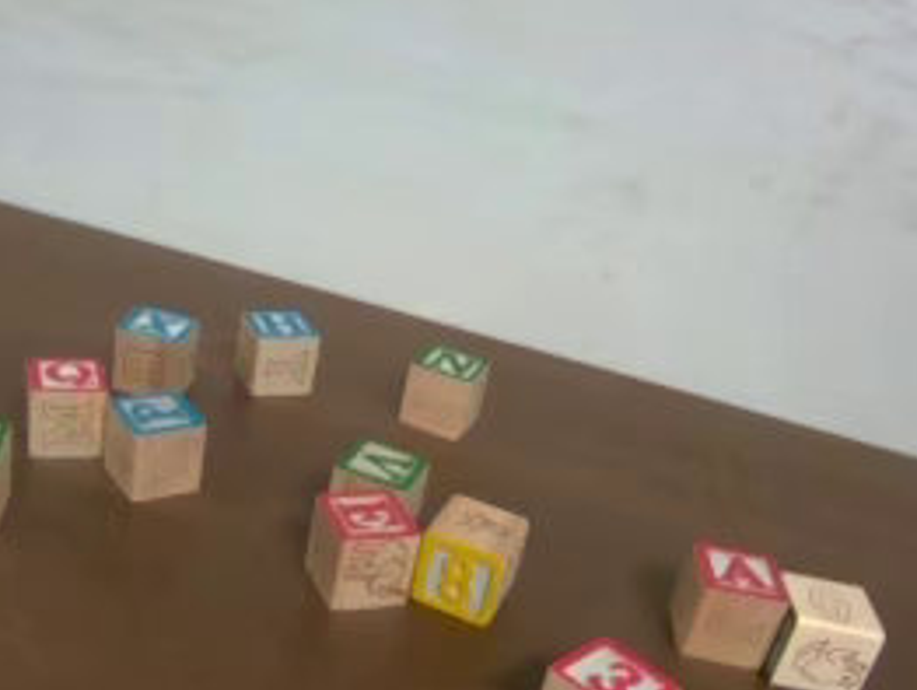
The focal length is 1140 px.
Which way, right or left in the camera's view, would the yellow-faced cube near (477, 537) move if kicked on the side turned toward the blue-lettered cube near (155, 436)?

right

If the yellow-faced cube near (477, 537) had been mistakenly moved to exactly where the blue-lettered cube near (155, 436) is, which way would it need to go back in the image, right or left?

right

